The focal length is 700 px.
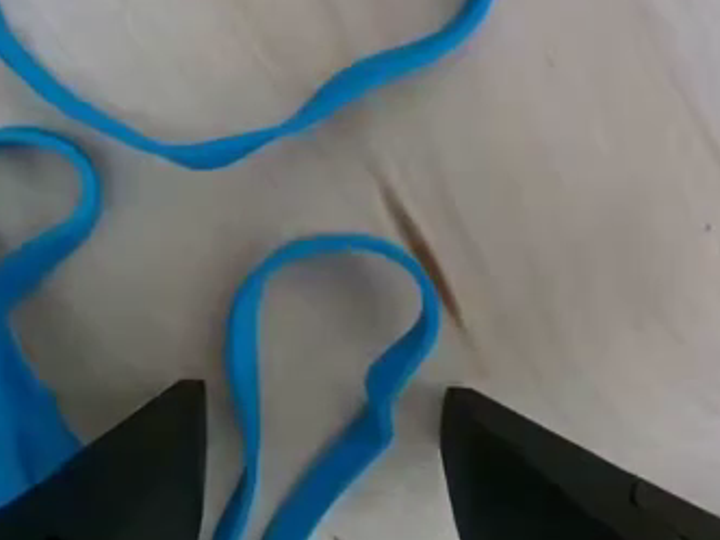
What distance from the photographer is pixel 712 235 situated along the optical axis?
4.38 inches

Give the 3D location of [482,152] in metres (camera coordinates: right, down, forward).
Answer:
(0.016, -0.016, 0.102)

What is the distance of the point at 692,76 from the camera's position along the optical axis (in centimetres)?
10.5

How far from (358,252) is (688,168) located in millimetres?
48

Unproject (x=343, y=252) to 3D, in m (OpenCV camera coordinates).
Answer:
(-0.003, -0.002, 0.102)

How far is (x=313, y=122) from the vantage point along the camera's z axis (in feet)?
0.31

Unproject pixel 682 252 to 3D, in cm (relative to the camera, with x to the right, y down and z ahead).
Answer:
(4.6, -0.2, 11.1)

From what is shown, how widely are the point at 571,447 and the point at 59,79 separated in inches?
3.14

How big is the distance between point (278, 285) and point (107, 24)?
42 mm

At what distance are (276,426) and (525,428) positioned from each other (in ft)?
0.12

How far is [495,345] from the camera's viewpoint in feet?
0.36

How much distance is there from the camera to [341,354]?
0.346 ft

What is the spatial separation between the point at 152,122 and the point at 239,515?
0.06 metres

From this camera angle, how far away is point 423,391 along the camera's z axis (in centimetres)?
10.9

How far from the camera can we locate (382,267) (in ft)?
0.34

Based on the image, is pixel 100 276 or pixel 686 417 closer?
pixel 100 276

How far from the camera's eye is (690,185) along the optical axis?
109 mm

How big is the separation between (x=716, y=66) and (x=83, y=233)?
9.0cm

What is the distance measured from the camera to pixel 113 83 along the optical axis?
3.55 inches
